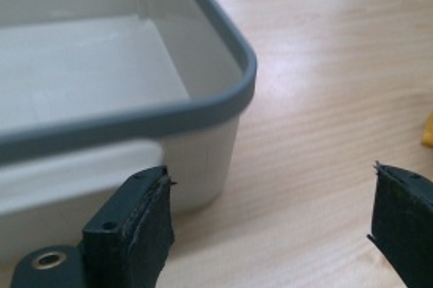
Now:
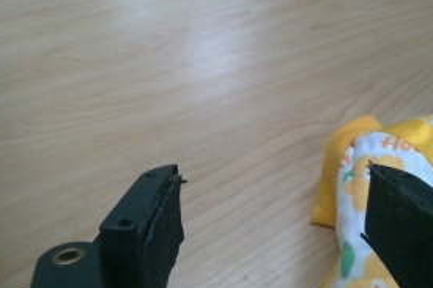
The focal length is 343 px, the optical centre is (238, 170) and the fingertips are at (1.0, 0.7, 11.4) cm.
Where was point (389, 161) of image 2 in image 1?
out of view
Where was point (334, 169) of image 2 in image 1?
out of view
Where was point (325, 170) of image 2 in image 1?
out of view
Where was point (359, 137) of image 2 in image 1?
out of view
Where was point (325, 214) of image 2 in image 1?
out of view
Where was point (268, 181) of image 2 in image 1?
[382, 117]
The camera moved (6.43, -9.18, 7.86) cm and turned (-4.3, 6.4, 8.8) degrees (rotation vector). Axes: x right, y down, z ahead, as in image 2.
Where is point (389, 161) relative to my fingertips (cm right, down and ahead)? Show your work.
Match in image 1: out of view, so can't triangulate
Estimated depth ≈ 15.8 cm
Right of the camera = (x - centre x) · depth / focal length = (389 - 238) · 15.8 / 343 = 7.0 cm
Down from the camera = (y - centre y) · depth / focal length = (161 - 170) · 15.8 / 343 = -0.4 cm
Offset = (right, down, depth) - fingertips = (7.0, -0.4, 15.8) - (1.0, 0.7, 11.4) = (6.0, -1.1, 4.4) cm
Would the fingertips close on that exact spot? no
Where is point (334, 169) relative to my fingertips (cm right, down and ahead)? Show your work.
Match in image 1: out of view, so can't triangulate
Estimated depth ≈ 18.5 cm
Right of the camera = (x - centre x) · depth / focal length = (334 - 238) · 18.5 / 343 = 5.2 cm
Down from the camera = (y - centre y) · depth / focal length = (169 - 170) · 18.5 / 343 = -0.1 cm
Offset = (right, down, depth) - fingertips = (5.2, -0.1, 18.5) - (1.0, 0.7, 11.4) = (4.2, -0.8, 7.1) cm
Would the fingertips close on that exact spot? no
